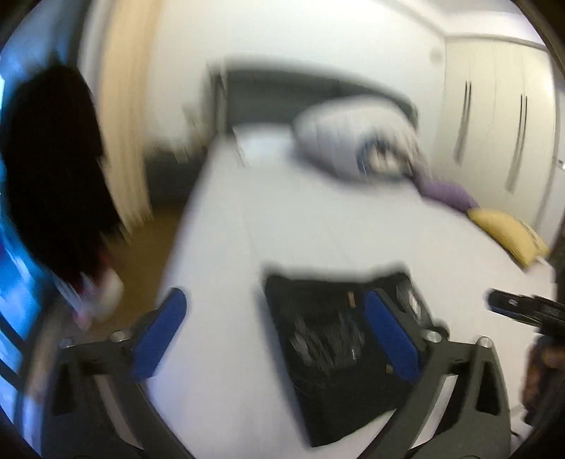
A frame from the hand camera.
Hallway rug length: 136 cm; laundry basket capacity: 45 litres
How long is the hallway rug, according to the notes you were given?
The hallway rug is 136 cm long.

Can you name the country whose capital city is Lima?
Peru

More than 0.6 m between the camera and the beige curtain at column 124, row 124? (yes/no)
Yes.

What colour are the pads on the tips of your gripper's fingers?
Blue

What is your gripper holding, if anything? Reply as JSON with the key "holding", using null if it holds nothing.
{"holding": null}

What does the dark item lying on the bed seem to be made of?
Fabric

